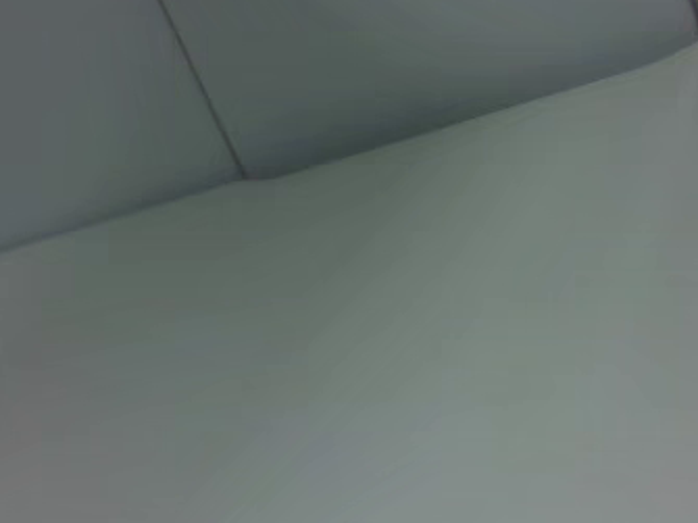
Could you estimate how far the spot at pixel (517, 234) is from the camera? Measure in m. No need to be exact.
0.74 m
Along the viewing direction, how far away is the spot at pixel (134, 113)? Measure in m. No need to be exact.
1.06 m
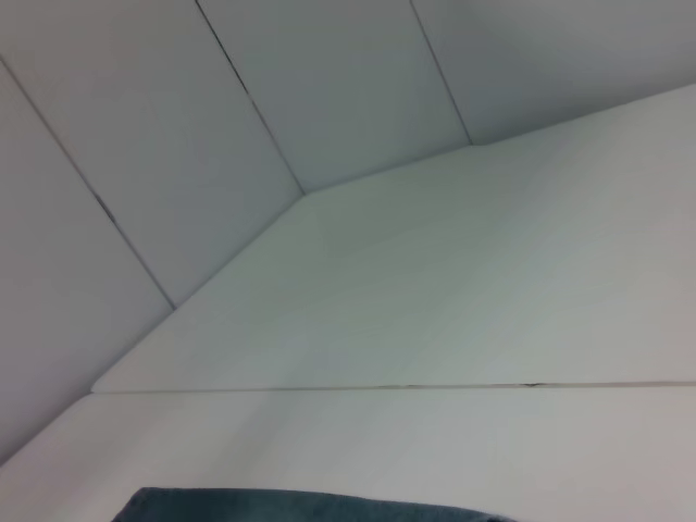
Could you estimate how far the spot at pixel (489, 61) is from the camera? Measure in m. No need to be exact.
0.99 m
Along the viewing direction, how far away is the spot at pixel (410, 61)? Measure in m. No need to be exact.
1.05 m
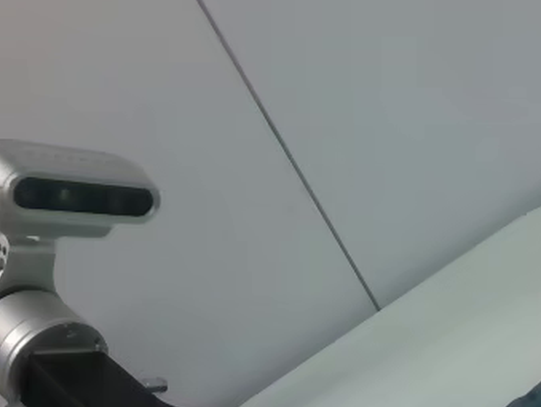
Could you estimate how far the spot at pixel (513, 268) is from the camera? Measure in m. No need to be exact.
0.82 m
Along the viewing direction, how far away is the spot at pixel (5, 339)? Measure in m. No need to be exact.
0.53 m
